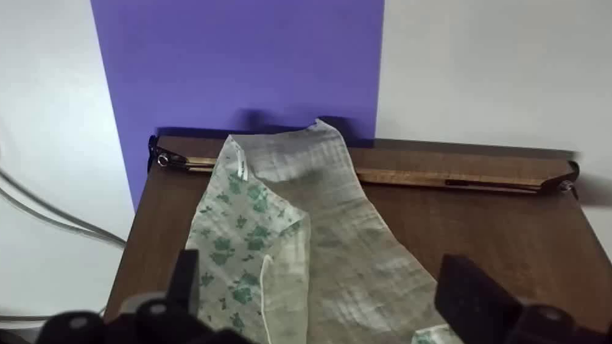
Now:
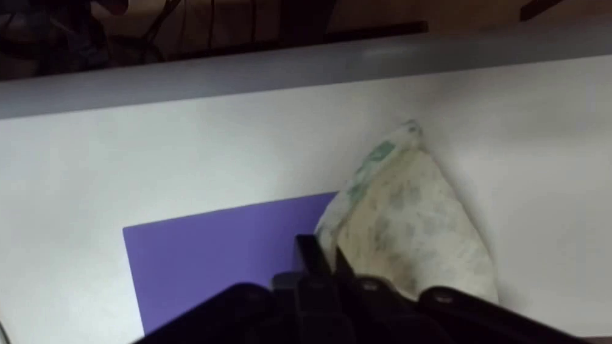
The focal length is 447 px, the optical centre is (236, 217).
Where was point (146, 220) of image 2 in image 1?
out of view
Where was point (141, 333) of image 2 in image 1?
[109, 108]
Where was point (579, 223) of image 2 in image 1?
[534, 36]
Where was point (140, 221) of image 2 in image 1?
out of view
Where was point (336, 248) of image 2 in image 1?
on the gripper
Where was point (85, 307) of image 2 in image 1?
[54, 74]
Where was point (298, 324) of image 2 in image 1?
on the gripper
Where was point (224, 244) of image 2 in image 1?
[190, 21]
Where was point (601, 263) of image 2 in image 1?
[540, 80]
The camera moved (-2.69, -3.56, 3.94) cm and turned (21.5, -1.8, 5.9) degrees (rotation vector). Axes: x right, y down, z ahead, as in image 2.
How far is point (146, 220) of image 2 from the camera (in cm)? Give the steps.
Same point in image 1: out of view, so can't triangulate
Estimated depth ≈ 39.6 cm
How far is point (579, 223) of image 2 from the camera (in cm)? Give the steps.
Same point in image 1: (534, 36)
Lens distortion: small
Without the rotation = (534, 36) rotated by (-21.5, 1.8, -5.9) degrees = (517, 183)
Parallax in x = 517 - 579 = -62 px
Pixels from centre = 517 - 236 = 281 px
Depth = (focal length × move right - pixels from centre × move ahead) / parallax = (447 × (-2.69) - 281 × 3.94) / (-62) = (-1202.43 - 1107.14) / (-62) = -2309.57 / (-62) = 37.3 cm
